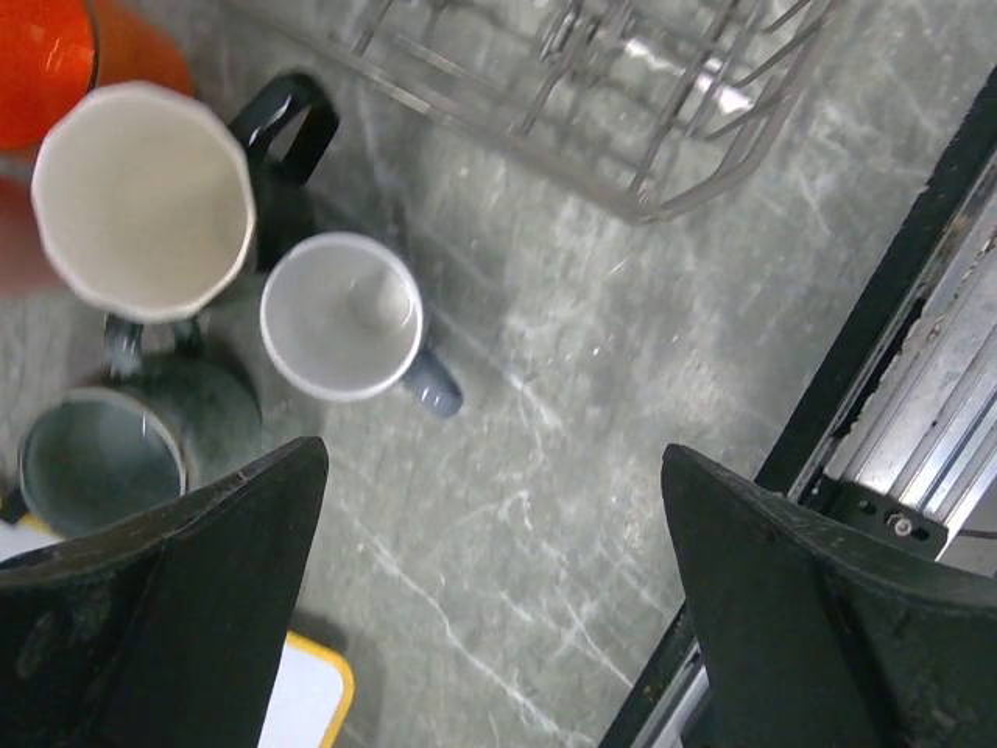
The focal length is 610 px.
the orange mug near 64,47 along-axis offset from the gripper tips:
22.6 cm
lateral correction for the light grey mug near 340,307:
left: 8.8 cm
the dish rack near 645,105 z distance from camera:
31.7 cm
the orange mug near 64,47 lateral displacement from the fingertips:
left: 21.4 cm
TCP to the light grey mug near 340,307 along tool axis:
15.9 cm
